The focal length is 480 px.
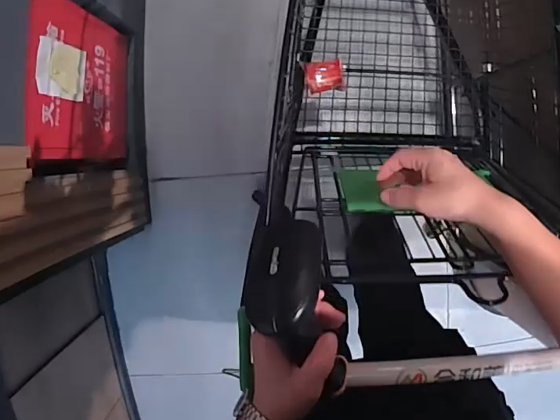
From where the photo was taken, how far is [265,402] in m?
0.42

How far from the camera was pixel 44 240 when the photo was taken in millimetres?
719

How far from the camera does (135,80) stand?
1226 millimetres

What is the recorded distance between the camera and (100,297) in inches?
51.32

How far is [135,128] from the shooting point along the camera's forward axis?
1.27 metres

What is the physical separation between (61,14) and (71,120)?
21.8 cm

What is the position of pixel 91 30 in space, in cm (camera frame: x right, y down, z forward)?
(-43.3, -39.1, 96.6)

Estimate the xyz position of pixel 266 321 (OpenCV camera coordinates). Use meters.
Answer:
(-0.012, 0.087, 0.376)

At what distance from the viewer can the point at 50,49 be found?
0.79 meters

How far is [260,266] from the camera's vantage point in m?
0.40

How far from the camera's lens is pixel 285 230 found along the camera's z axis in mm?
409

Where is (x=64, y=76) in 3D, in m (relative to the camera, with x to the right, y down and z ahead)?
(-0.425, -0.252, 0.840)

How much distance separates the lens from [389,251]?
1.08 metres
